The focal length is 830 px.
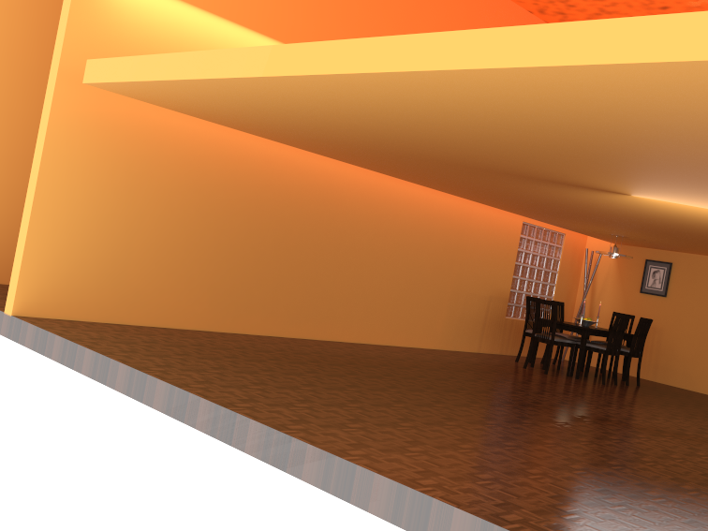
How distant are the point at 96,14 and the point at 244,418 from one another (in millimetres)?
3618

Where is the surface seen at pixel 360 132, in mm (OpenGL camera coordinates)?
(41, 906, -5643)

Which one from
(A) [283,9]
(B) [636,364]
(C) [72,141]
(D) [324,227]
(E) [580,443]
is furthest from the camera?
(B) [636,364]

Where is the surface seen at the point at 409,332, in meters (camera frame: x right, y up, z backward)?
(0.62, -0.75, -9.26)

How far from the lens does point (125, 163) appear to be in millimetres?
6501

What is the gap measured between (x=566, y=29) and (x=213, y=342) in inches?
169

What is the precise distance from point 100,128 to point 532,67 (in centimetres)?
408

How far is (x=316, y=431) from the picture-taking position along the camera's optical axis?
4068 mm

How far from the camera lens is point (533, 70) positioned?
3.24 metres

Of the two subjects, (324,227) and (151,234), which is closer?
(151,234)

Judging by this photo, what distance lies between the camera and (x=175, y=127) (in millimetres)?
6779

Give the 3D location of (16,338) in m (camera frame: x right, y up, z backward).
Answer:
(-2.41, -0.52, -5.92)

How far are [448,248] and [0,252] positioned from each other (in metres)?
4.75

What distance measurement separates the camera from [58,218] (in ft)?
20.3

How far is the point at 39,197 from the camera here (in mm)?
6050

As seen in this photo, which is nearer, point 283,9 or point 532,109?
point 532,109

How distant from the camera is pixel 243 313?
755cm

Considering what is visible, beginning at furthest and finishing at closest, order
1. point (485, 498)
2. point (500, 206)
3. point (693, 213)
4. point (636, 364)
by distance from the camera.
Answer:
1. point (636, 364)
2. point (500, 206)
3. point (693, 213)
4. point (485, 498)

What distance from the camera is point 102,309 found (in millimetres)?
6541

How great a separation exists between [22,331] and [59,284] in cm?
52

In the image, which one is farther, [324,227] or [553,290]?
[553,290]

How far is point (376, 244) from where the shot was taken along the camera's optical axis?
867 centimetres

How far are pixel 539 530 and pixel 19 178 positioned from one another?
6490 millimetres
